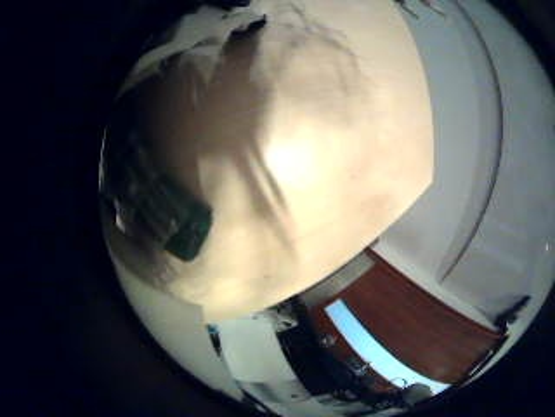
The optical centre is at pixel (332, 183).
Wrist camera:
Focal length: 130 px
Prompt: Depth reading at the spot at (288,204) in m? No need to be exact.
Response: ~0.07 m.

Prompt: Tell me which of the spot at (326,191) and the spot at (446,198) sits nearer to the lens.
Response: The spot at (326,191).

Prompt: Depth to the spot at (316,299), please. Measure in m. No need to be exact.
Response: ~1.02 m.

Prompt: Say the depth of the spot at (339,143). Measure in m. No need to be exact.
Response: ~0.08 m.

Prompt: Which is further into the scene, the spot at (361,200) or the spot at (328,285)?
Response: The spot at (328,285).

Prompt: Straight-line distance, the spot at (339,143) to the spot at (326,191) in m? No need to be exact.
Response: ~0.03 m.

